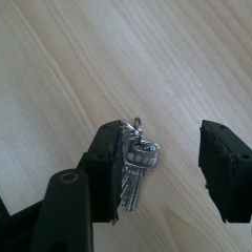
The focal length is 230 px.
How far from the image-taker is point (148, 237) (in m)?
0.16

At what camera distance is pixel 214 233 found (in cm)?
15.9

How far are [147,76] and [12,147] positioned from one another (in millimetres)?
119

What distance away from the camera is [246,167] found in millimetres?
68

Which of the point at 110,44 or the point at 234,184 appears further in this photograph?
the point at 110,44

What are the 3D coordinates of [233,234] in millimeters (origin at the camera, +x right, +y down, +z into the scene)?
(77, 78, 157)

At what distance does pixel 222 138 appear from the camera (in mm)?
83

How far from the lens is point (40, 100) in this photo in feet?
0.61

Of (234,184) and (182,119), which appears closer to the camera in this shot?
(234,184)

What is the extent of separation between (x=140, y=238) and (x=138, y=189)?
0.04 m

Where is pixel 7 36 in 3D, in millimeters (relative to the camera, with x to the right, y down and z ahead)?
(-98, -75, 197)

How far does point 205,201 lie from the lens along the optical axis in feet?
0.53

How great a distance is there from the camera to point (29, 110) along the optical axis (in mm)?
186

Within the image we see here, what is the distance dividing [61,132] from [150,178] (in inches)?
3.03

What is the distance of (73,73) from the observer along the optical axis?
18.6 centimetres

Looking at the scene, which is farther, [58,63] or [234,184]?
[58,63]

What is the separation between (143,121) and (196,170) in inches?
2.14
